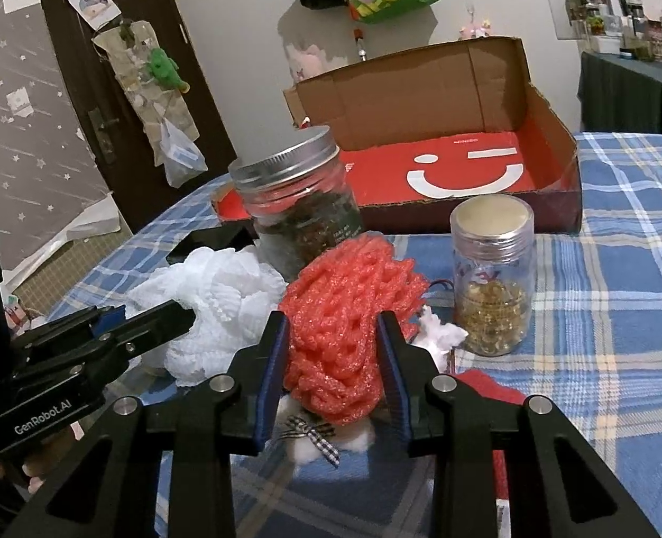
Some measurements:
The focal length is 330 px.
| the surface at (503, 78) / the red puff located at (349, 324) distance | 16.4 inches |
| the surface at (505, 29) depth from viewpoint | 33.4 inches |
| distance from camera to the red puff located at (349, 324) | 4.5 inches |
